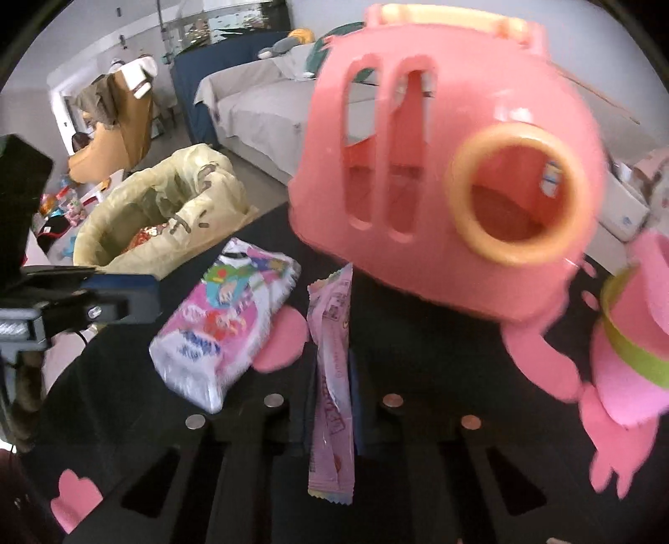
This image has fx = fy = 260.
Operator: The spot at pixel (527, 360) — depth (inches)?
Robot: 4.5
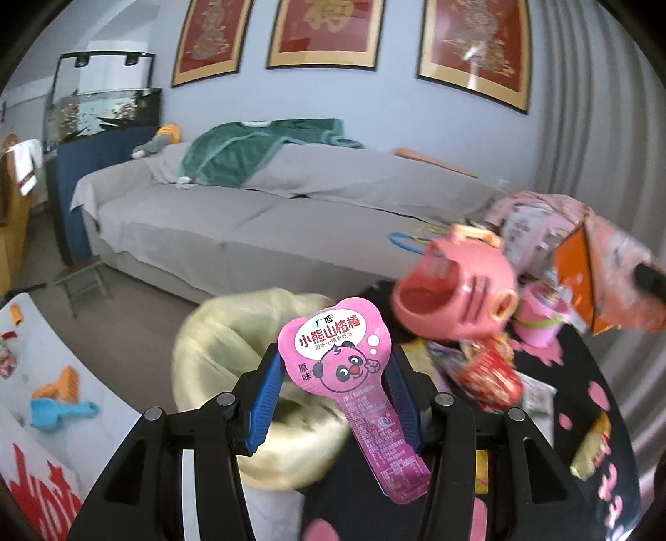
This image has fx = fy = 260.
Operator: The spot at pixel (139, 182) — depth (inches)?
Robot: 48.5
